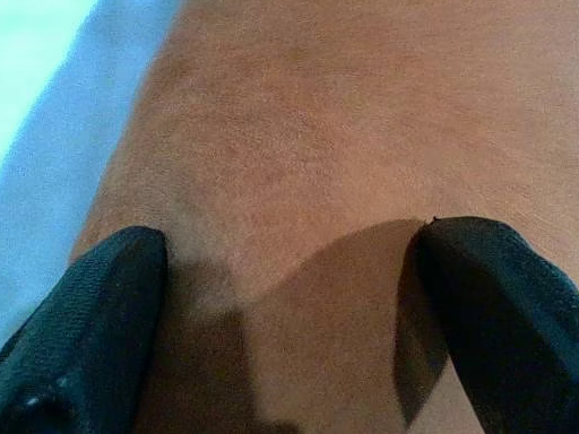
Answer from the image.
Find the distance between point (x=180, y=370) and the camera. Give it in cm. Number only.
8.8
dist point (x=247, y=423) to point (x=182, y=23) in cm? Number only.
10.0
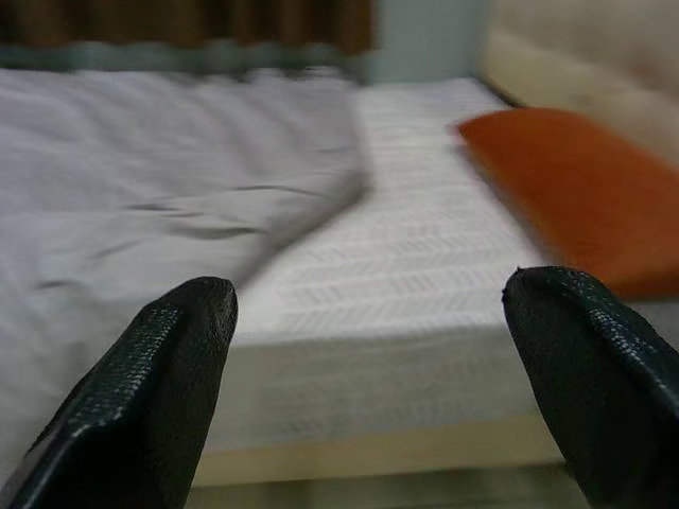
Find the distance between point (x=467, y=314) and the camera. Give it in cm. Number only.
52.1
dist point (x=421, y=371) to point (x=342, y=318) in cm? Number only.
12.3
